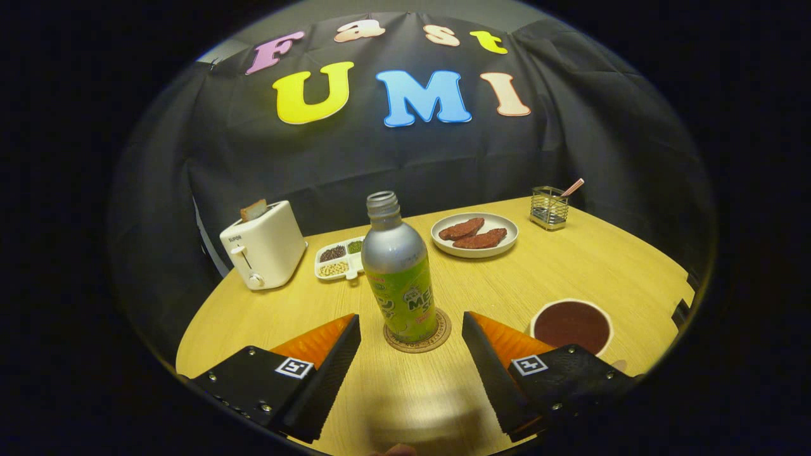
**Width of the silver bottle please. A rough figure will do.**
5 centimetres.

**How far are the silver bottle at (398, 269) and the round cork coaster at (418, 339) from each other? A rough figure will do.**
13 centimetres.

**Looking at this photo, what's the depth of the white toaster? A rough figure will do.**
32 centimetres.

